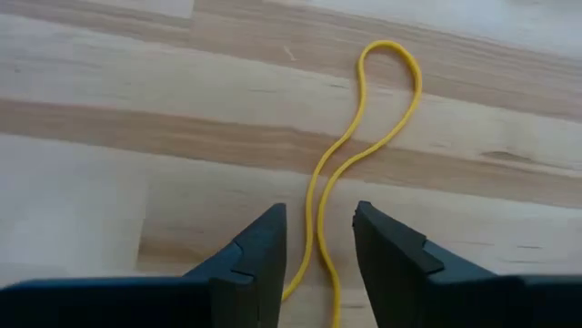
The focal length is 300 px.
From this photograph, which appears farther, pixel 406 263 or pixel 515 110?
pixel 515 110

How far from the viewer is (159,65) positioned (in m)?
0.116

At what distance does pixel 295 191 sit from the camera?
0.119 meters

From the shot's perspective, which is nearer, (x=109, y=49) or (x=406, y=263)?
(x=406, y=263)

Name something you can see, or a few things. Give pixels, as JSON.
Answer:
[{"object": "yellow rubber band", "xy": [369, 150]}]

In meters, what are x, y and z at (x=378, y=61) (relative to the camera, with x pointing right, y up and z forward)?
(0.037, 0.046, 0.133)

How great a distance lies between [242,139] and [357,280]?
0.074 metres

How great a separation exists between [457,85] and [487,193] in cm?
5.2

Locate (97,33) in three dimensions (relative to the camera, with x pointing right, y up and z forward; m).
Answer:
(-0.077, 0.051, 0.113)

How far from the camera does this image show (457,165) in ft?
0.439

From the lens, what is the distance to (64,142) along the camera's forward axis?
0.106 meters

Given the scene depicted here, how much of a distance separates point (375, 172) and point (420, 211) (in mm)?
27

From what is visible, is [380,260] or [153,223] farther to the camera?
[153,223]

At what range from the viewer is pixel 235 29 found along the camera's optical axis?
12.3 cm

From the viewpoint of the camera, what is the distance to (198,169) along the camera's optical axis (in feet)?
0.373

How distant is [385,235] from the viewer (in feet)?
0.250

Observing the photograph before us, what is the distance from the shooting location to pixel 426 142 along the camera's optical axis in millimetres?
132

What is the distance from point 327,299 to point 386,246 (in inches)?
2.12
